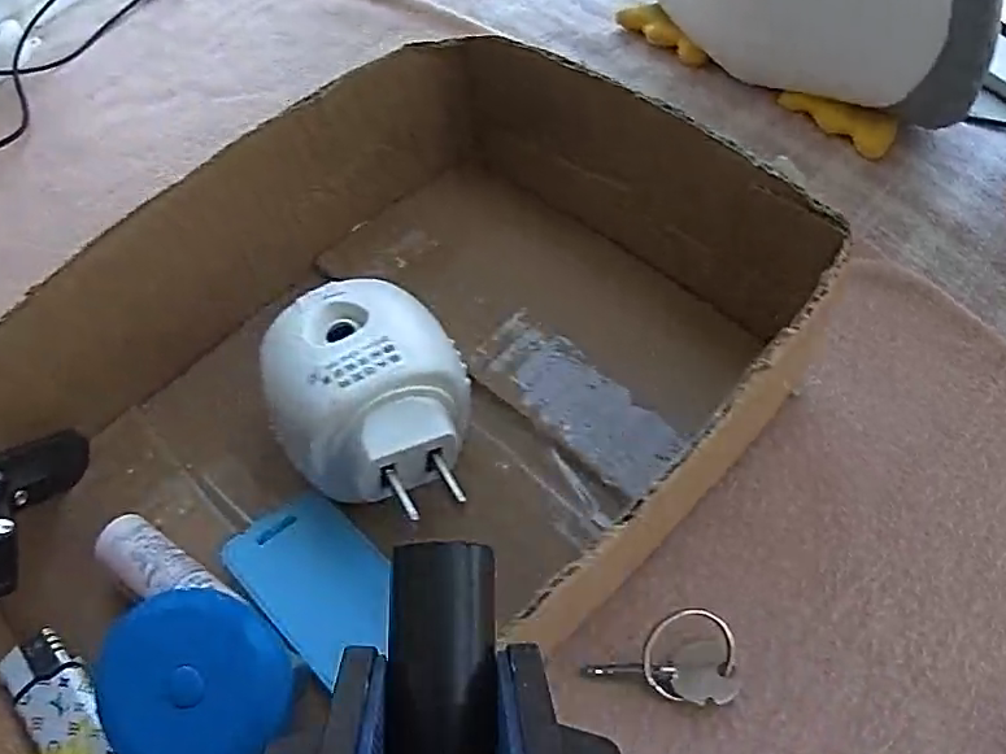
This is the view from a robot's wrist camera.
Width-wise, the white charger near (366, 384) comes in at 2 inches.
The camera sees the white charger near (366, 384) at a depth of 8 inches.
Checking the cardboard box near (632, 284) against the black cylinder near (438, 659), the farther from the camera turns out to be the cardboard box.
